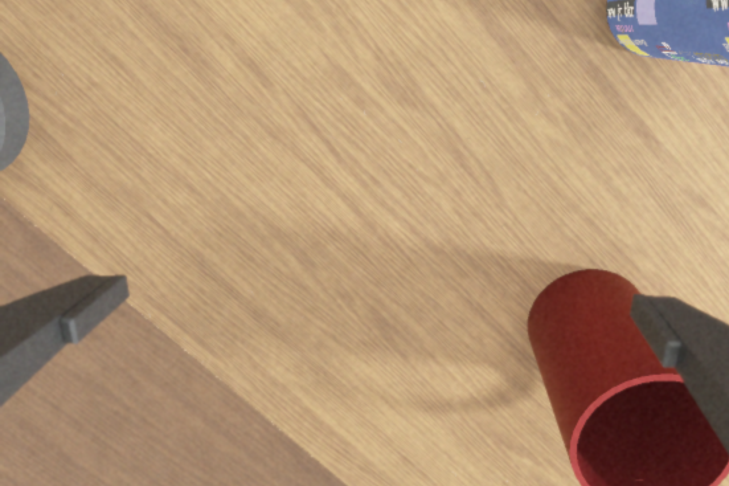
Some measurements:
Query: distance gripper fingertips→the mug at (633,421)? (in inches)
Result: Close to 9.7 inches.
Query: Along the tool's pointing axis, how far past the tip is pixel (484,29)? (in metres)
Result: It's 0.193 metres.
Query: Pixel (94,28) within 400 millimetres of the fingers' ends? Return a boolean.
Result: True
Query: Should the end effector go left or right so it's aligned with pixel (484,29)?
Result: Right, no doubt.
